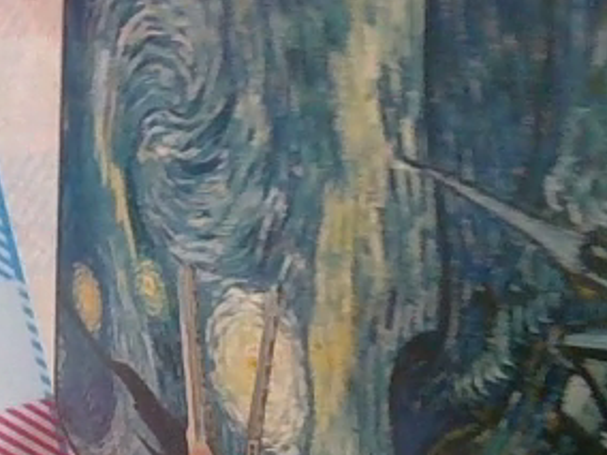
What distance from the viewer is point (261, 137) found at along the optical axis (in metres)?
0.137

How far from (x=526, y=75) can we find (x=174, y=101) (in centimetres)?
7.9

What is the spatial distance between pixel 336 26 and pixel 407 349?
0.045 meters

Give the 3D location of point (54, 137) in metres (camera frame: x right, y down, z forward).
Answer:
(-0.129, -0.047, 0.430)

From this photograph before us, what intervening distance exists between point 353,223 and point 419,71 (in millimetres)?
24

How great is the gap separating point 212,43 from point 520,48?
6.3 centimetres

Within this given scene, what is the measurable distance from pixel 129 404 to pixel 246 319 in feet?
0.209

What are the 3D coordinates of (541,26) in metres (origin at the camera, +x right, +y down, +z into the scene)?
(0.025, -0.021, 0.093)

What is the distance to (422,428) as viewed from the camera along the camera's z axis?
4.61 inches

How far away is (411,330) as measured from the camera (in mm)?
116

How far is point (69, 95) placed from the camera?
19.4cm

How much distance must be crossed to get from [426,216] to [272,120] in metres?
0.034

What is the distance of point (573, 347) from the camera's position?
3.75 inches

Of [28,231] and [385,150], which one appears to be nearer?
[385,150]

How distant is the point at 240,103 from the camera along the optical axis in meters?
0.140

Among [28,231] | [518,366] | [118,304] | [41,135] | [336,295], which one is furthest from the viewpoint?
[28,231]

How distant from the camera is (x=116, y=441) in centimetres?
20.8

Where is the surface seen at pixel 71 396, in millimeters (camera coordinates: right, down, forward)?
(-65, 47, 228)

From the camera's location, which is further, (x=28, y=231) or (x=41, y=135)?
(x=28, y=231)

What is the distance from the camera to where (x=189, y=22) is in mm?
148

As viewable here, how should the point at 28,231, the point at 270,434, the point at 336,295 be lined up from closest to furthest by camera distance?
the point at 336,295 → the point at 270,434 → the point at 28,231

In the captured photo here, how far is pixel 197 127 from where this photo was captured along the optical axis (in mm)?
151

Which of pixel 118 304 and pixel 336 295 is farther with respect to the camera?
pixel 118 304
